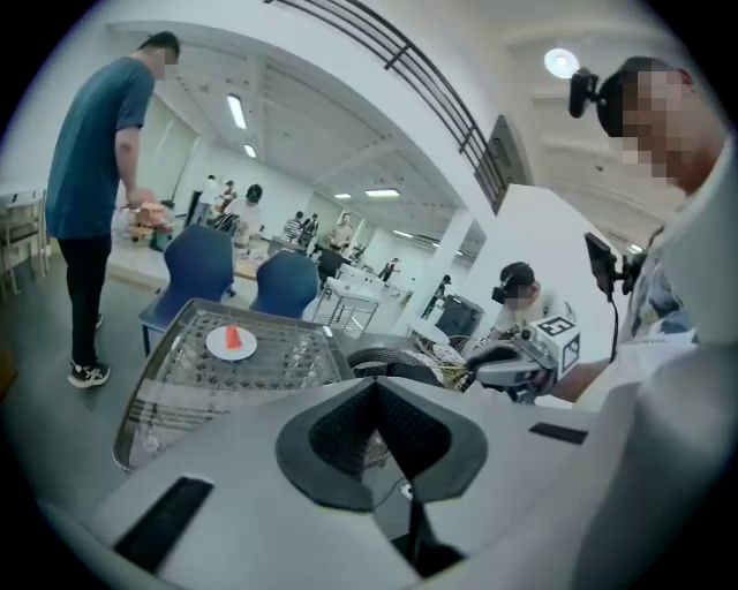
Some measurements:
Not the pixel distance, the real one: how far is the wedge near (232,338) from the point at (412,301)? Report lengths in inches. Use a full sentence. Going straight from the wedge near (232,338) to the point at (412,301) covers 103.8 inches.
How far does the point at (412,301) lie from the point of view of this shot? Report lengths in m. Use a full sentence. The camera sees the point at (412,301) at a depth of 2.830 metres.
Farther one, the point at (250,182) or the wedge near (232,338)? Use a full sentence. As for the point at (250,182) and the wedge near (232,338), the farther away is the point at (250,182).
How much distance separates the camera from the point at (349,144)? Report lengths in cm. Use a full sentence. The camera is separated from the point at (349,144) by 238.9 centimetres.
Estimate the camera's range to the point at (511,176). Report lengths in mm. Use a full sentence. The point at (511,176) sits 4008 millimetres from the camera.
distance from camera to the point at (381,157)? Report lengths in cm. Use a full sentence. Along the camera's viewing axis, the point at (381,157) is 246.8 centimetres out.
